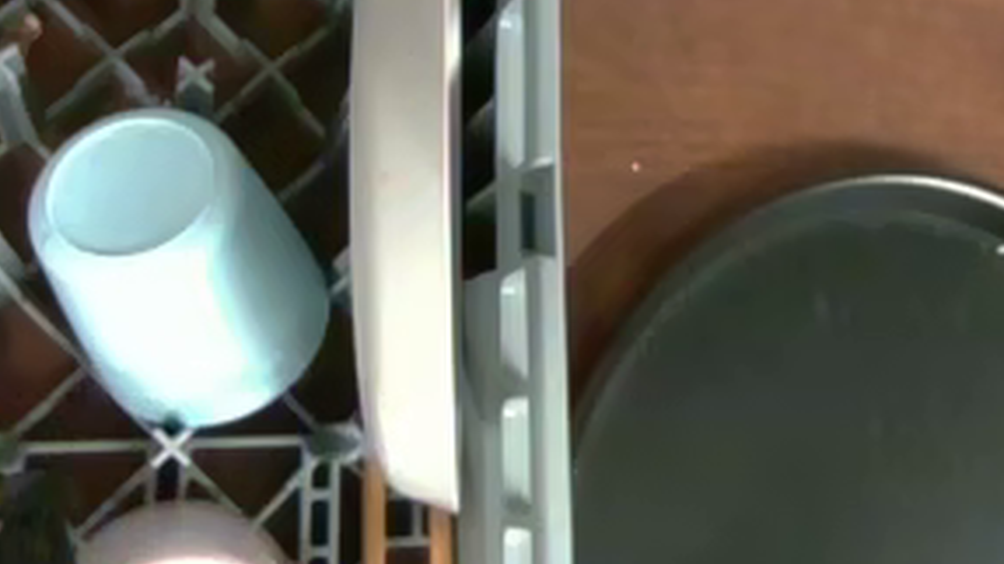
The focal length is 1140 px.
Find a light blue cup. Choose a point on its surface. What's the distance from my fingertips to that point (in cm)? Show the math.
Where the fingertips would meet: pixel (624, 531), depth ≈ 9.5 cm
Light blue cup: pixel (180, 264), depth ≈ 30.3 cm
Ahead = object depth − fingertip depth = 30.3 − 9.5 = 20.8 cm
Right of the fingertips ≈ -12.1 cm
Down from the fingertips ≈ 0.3 cm
Distance = √(ahead² + right² + down²) = √(20.8² + (-12.1)² + 0.3²) = 24.1 cm
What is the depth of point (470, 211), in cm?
42.0
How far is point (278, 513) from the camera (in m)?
0.387
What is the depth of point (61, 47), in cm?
40.6
